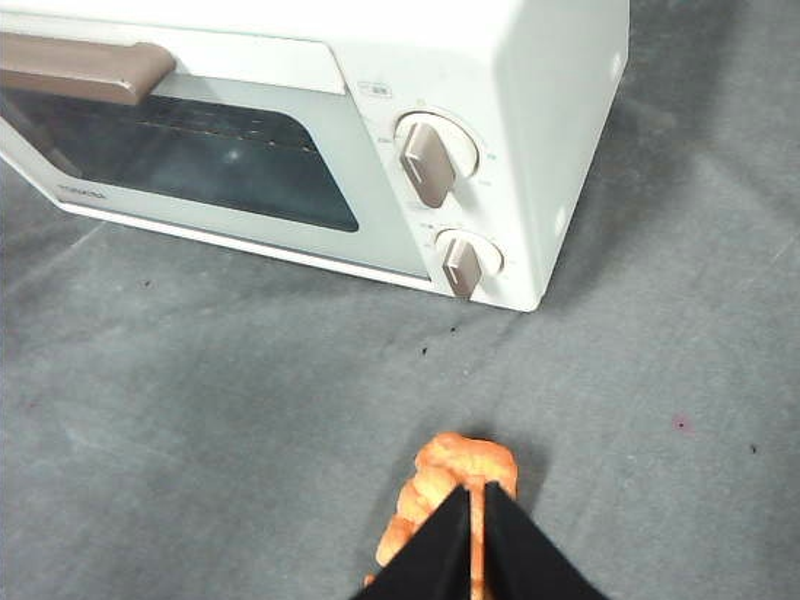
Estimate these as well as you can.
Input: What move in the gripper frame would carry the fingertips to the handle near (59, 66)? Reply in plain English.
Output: In the end effector's own frame, reaching the handle near (59, 66) takes a move of 0.176m to the left, 0.083m up and 0.198m forward.
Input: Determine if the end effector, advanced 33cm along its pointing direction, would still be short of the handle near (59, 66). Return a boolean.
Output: false
